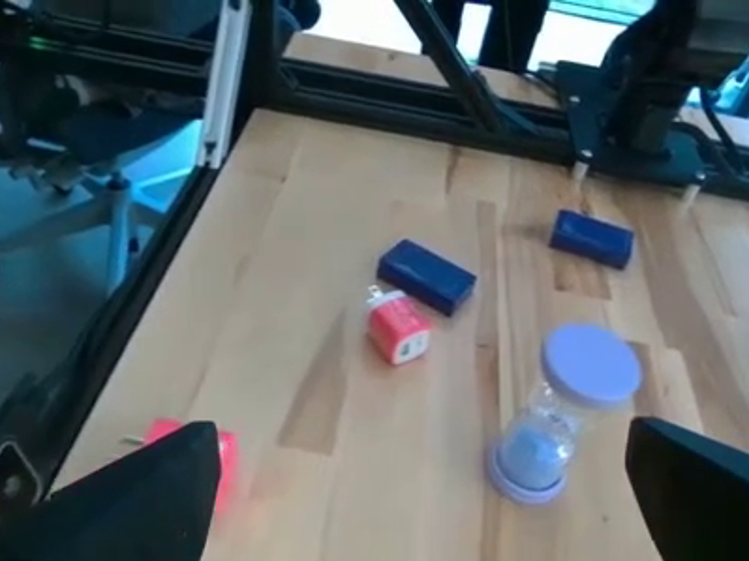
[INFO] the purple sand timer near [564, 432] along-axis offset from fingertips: 16.4cm
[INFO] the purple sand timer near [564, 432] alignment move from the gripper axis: Right by 7.9cm and down by 9.2cm
